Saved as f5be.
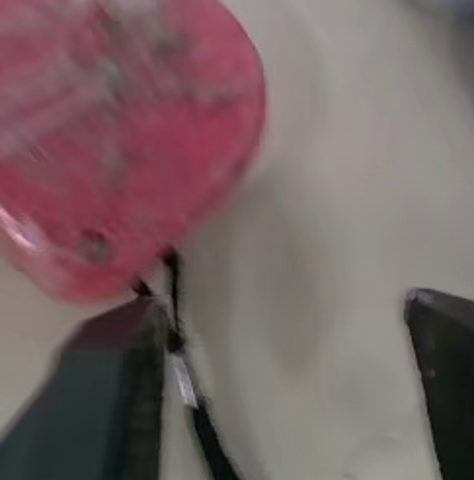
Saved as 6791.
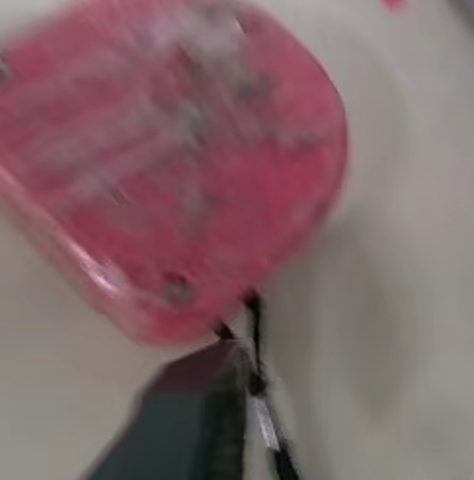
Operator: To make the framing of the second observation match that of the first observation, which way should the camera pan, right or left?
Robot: Right.
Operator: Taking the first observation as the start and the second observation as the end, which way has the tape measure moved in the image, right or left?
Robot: Right.
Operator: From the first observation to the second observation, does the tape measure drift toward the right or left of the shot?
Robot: Right.
